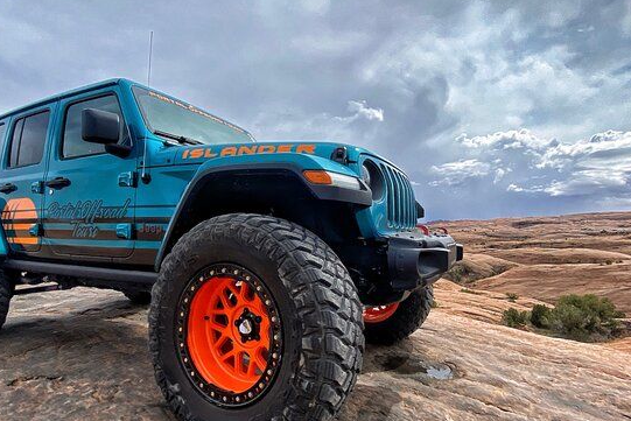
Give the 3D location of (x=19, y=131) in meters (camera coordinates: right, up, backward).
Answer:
(-3.03, 0.81, -3.99)

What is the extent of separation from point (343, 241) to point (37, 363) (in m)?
2.45

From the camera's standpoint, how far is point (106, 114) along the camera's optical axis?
255 cm

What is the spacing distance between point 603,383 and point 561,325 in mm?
8091

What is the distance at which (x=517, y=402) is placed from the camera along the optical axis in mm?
2803

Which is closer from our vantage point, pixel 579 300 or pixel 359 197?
pixel 359 197

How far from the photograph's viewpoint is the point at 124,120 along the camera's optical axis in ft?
9.77

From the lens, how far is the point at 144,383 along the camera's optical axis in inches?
101

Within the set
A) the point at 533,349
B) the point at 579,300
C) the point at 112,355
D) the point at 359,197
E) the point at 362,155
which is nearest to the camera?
the point at 359,197

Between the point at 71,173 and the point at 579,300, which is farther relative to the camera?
the point at 579,300

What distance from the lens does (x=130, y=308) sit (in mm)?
5157

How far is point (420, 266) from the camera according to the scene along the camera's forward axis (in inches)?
91.8

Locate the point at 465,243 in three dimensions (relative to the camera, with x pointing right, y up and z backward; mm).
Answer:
(19053, -4113, -52220)

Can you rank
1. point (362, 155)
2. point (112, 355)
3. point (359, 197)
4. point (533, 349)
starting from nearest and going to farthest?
point (359, 197), point (362, 155), point (112, 355), point (533, 349)

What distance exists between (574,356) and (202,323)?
400 centimetres

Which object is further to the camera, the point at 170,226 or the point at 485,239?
the point at 485,239

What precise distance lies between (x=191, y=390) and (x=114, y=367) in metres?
1.16

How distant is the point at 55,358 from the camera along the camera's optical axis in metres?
3.04

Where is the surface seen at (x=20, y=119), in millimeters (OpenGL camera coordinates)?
(-3024, 931, -3995)

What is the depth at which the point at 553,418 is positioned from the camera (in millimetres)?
2632

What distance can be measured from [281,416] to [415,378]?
5.43 ft

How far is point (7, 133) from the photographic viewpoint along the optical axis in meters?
4.09

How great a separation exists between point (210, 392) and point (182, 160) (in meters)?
1.47
